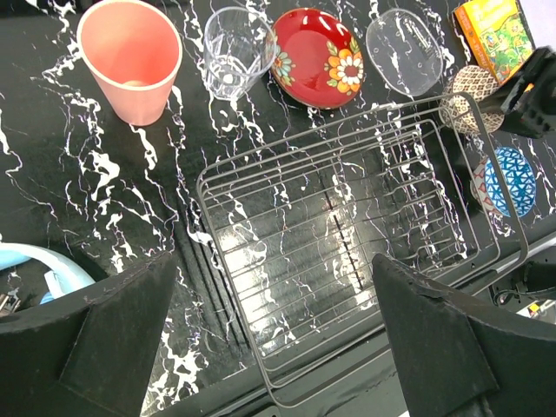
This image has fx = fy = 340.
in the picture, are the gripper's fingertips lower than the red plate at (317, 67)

Yes.

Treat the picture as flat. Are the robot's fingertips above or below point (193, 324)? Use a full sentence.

In the picture, the robot's fingertips are above point (193, 324).

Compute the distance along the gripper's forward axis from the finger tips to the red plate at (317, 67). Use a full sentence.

The along-axis distance from the fingertips to the red plate at (317, 67) works out to 41.4 centimetres.

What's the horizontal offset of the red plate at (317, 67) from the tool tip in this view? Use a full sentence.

The left/right displacement of the red plate at (317, 67) relative to the tool tip is 5.7 centimetres right.

